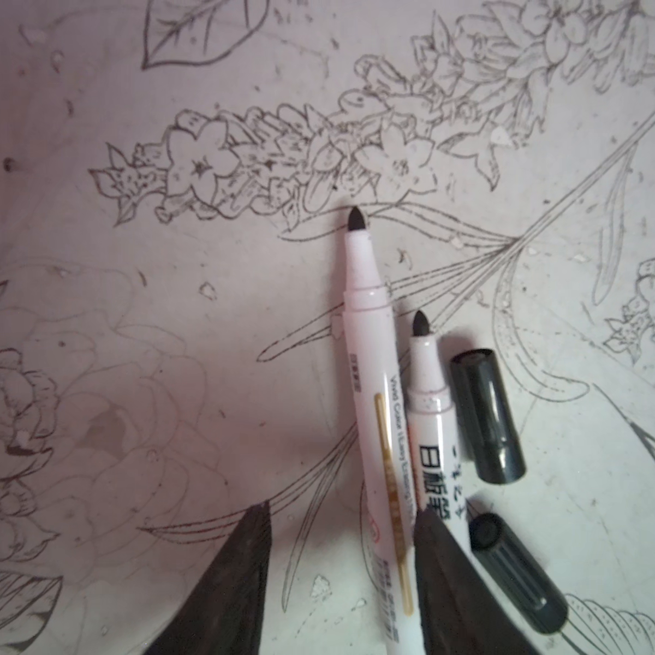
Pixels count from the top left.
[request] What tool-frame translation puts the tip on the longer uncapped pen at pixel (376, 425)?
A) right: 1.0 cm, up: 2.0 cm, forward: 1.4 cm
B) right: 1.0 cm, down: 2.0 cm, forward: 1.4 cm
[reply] A
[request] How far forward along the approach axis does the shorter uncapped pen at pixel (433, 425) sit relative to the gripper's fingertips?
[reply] 1.6 cm
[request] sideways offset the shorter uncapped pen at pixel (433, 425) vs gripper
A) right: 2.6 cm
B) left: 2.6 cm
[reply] A
